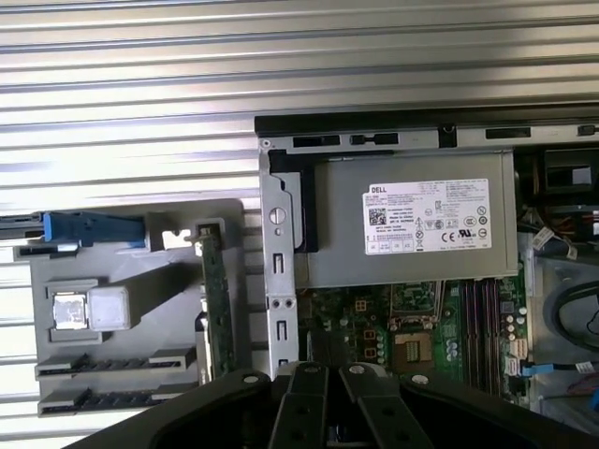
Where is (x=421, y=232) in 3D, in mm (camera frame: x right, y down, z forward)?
(74, 2, 224)

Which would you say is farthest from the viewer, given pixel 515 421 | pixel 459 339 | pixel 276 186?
pixel 459 339

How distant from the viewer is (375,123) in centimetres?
21.2

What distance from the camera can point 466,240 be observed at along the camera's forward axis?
22.4cm

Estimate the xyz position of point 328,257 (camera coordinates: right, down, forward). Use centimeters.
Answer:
(1.7, 1.8, 22.3)

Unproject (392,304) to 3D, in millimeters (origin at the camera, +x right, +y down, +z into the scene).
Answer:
(91, 75, 364)

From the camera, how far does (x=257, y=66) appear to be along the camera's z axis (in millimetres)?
374

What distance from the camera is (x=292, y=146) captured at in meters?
0.21

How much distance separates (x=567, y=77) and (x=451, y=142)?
26.4cm

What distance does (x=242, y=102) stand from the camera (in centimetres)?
37.5

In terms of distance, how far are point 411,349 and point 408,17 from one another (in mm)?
334

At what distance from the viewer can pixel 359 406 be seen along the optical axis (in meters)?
0.09

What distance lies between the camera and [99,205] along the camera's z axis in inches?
14.84

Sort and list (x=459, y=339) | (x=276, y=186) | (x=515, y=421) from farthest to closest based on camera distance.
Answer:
(x=459, y=339), (x=276, y=186), (x=515, y=421)

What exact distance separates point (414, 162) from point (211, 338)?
20.5 cm

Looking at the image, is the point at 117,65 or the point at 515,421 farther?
the point at 117,65

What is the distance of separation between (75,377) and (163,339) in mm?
98

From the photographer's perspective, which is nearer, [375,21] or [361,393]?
[361,393]

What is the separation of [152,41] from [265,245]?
0.29 m

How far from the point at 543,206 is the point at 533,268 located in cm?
7.9

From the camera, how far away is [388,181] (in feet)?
0.73

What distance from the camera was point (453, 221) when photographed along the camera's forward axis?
0.22m

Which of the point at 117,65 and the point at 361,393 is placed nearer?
the point at 361,393
